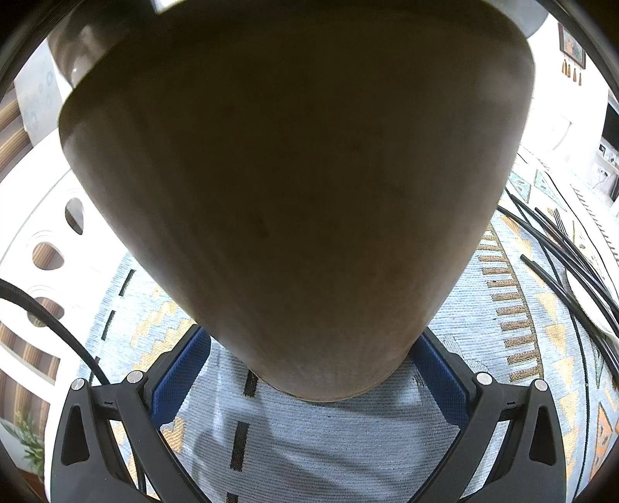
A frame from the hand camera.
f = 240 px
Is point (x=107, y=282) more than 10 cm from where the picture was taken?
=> Yes
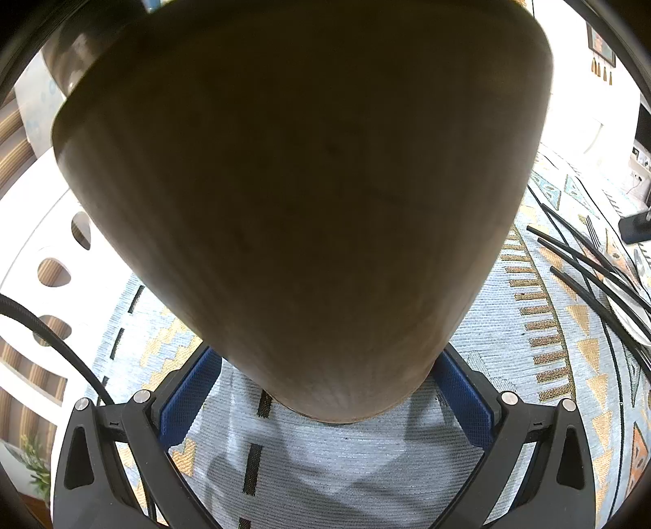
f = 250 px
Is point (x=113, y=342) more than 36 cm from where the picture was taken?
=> No
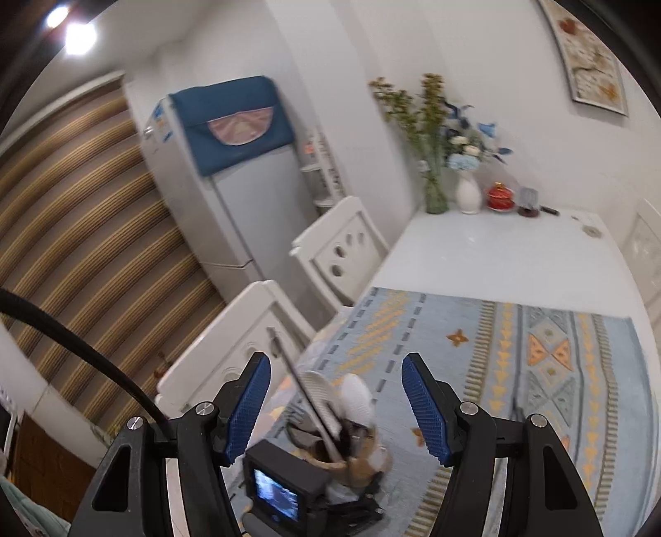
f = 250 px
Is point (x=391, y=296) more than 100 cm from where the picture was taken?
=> No
